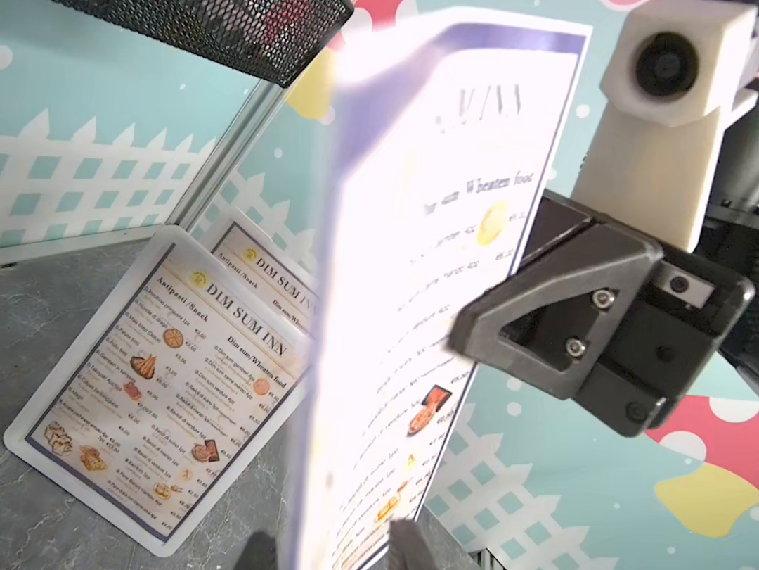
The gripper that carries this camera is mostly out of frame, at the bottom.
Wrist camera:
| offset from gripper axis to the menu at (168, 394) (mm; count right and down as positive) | [-129, 156] |
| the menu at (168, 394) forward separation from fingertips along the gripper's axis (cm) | 24.4 |
